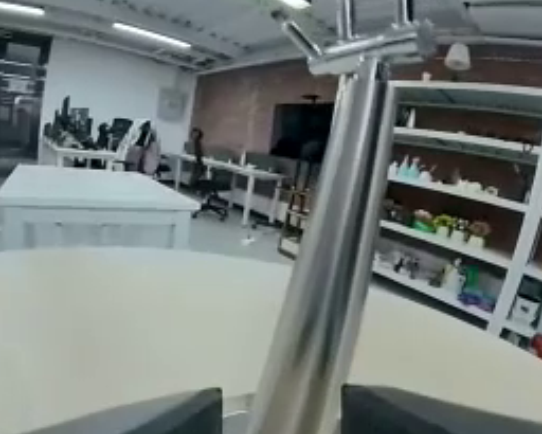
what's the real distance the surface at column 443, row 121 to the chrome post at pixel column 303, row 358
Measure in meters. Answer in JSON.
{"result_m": 3.39}

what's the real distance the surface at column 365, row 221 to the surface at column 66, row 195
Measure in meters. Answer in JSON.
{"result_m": 0.96}

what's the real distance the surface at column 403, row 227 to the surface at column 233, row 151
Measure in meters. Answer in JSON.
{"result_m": 3.52}

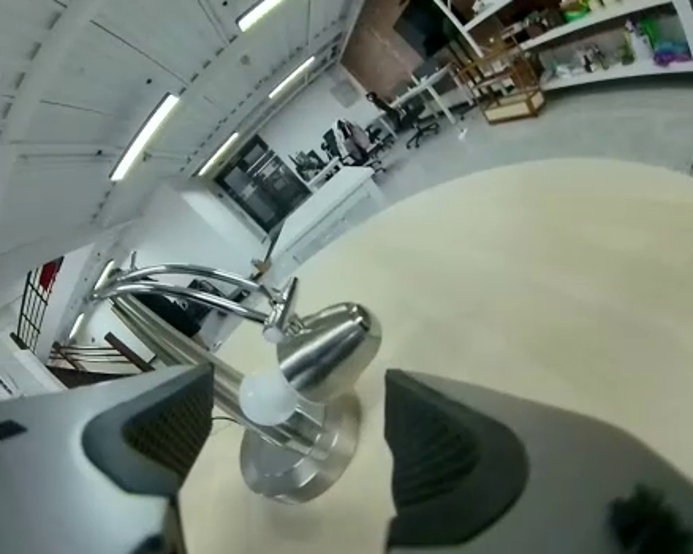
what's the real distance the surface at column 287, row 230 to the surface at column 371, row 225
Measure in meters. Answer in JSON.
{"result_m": 0.84}

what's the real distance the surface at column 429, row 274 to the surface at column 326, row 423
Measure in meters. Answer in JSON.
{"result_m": 0.21}

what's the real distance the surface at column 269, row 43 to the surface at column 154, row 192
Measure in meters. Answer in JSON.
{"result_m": 3.27}

